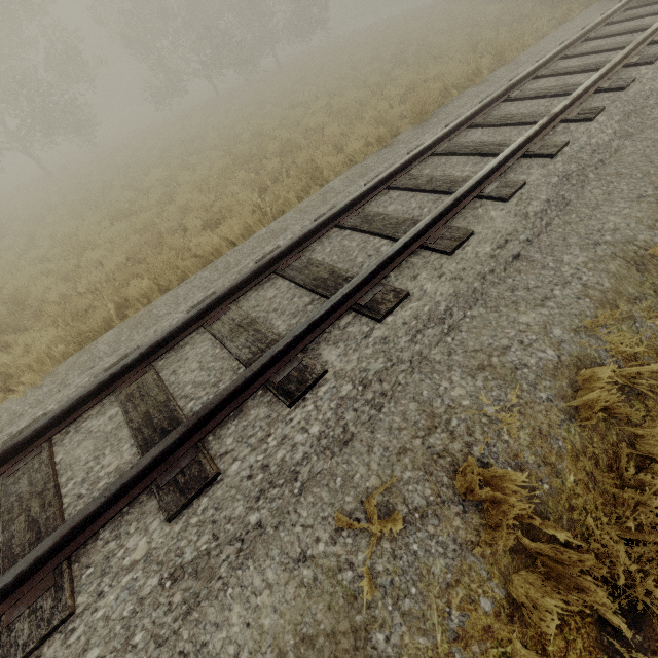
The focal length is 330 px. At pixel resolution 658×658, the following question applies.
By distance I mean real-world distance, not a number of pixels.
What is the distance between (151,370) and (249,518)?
2226 millimetres

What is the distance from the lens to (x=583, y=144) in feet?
15.1

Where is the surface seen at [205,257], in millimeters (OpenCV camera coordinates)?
(-2483, -1432, 6594)

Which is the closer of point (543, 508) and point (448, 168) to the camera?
point (543, 508)

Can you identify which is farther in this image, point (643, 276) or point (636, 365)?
point (643, 276)

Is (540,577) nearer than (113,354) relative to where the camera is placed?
Yes

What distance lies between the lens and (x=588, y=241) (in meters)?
3.46

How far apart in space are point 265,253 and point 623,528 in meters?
4.88

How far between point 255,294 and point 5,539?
3.27m

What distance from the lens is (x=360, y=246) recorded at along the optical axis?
4.47 m

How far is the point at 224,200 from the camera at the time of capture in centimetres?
796

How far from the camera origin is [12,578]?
2316 mm

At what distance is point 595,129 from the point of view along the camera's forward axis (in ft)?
15.7

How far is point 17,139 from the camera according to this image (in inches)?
896

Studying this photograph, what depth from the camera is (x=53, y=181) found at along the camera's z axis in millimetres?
21469

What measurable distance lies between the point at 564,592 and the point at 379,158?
7232 mm

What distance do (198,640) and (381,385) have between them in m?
2.12

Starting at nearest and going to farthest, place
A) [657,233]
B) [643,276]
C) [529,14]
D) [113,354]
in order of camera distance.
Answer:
[643,276]
[657,233]
[113,354]
[529,14]

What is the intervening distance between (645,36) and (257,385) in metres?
9.56

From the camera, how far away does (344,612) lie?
6.43 feet

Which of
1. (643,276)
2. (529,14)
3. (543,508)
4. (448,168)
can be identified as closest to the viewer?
(543,508)

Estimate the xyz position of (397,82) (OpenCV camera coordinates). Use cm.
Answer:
(266, -958, 1280)

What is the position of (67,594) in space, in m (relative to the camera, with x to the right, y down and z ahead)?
(-1.83, 1.86, 2.30)
